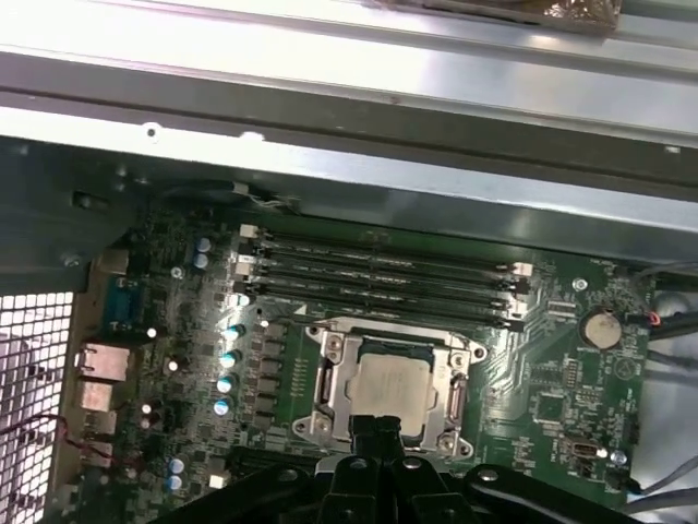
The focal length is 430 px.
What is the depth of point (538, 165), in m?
0.097
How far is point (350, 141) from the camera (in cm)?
9.7
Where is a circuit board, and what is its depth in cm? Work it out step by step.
Position in the image: (251, 316)
Edges: (128, 363), (641, 374)
Size in the image = sqrt((641 - 128)^2 + (374 - 363)^2) = 513 px
Physical size ≈ 28.4 cm
Depth = focal length * physical size / size in the image = 430 * 28.4 / 513 = 23.8 cm
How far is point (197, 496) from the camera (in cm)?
24.4
